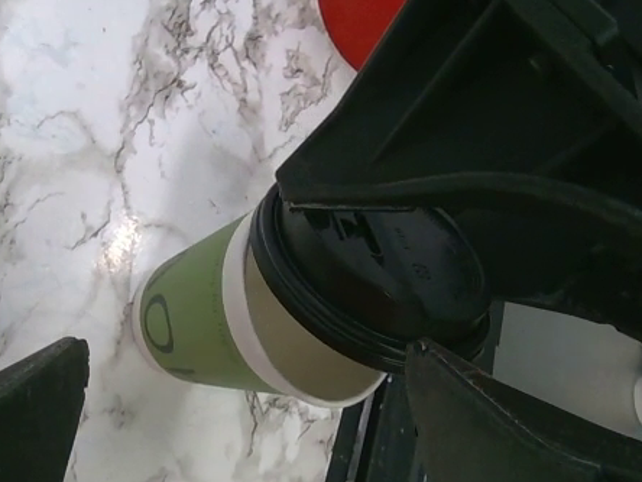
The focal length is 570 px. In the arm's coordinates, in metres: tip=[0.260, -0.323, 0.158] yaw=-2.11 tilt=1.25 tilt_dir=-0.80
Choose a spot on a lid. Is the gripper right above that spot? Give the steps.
Lid: at (375, 282)
Going straight down, the gripper lands at: (61, 392)
Gap right in the image: about 0.038 m
Gap up in the image: about 0.023 m
Image right, in the arm's axes = (cos(yaw), sin(yaw)) = (cos(-2.11), sin(-2.11)) = (-0.513, -0.858)
Image up, in the arm's axes = (-sin(yaw), cos(yaw)) = (0.858, -0.513)
Move = gap right * image right + gap up * image up = 0.038 * (-0.513, -0.858) + 0.023 * (0.858, -0.513) = (0.000, -0.044) m
New position = tip + move = (0.260, -0.323) + (0.000, -0.044) = (0.260, -0.367) m
Length of the move = sqrt(0.000^2 + (-0.044)^2) = 0.044 m
Lined up (within 0.02 m)? 0.044 >= 0.02, so no
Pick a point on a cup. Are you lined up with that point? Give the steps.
Cup: at (214, 324)
Going straight down, the gripper lands at: (61, 392)
Gap right in the image: about 0.022 m
Gap up in the image: about 0.019 m
Image right, in the arm's axes = (cos(yaw), sin(yaw)) = (cos(-2.11), sin(-2.11)) = (-0.513, -0.858)
Image up, in the arm's axes = (-sin(yaw), cos(yaw)) = (0.858, -0.513)
Move = gap right * image right + gap up * image up = 0.022 * (-0.513, -0.858) + 0.019 * (0.858, -0.513) = (0.005, -0.029) m
New position = tip + move = (0.260, -0.323) + (0.005, -0.029) = (0.265, -0.352) m
Length of the move = sqrt(0.005^2 + (-0.029)^2) = 0.029 m
Lined up (within 0.02 m)? 0.029 >= 0.02, so no
